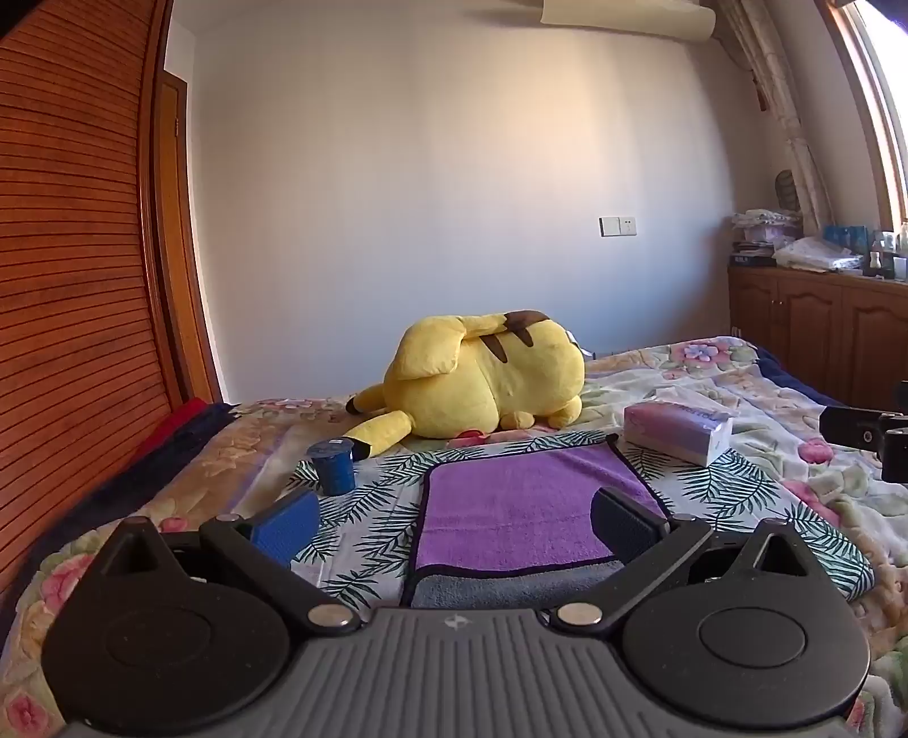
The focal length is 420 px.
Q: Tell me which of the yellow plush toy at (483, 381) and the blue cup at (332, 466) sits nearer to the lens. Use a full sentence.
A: Between the blue cup at (332, 466) and the yellow plush toy at (483, 381), the nearer to the camera turns out to be the blue cup.
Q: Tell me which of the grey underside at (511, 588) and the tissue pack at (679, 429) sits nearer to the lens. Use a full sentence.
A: Between the tissue pack at (679, 429) and the grey underside at (511, 588), the nearer to the camera turns out to be the grey underside.
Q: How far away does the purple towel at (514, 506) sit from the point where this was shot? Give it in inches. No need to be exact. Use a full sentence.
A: Looking through the camera, the purple towel at (514, 506) is about 19 inches away.
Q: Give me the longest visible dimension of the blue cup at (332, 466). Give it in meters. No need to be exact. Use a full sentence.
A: The longest measurement of the blue cup at (332, 466) is around 0.08 meters.
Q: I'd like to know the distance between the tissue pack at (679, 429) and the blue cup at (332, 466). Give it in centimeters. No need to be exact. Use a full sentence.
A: The segment joining the tissue pack at (679, 429) and the blue cup at (332, 466) has a length of 47 centimeters.
